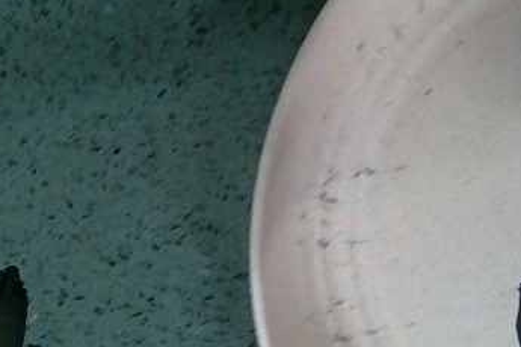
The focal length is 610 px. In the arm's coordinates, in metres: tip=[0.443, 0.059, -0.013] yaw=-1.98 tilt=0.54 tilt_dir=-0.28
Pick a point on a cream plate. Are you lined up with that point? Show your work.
Cream plate: at (487, 118)
Where the gripper would land: (264, 253)
Gap right in the picture ≈ 0.063 m
Gap up in the picture ≈ 0.037 m
Picture right, in the arm's axes = (cos(yaw), sin(yaw)) = (cos(-1.98), sin(-1.98)) = (-0.398, -0.917)
Picture up, in the arm's axes = (-sin(yaw), cos(yaw)) = (0.917, -0.398)
Move = gap right × picture right + gap up × picture up = 0.063 × (-0.398, -0.917) + 0.037 × (0.917, -0.398) = (0.009, -0.072) m
New position = tip + move = (0.443, 0.059) + (0.009, -0.072) = (0.452, -0.013) m
Length of the move = √(0.009² + (-0.072)²) = 0.073 m
Lined up (within 0.02 m)? 0.073 ≥ 0.02, so no
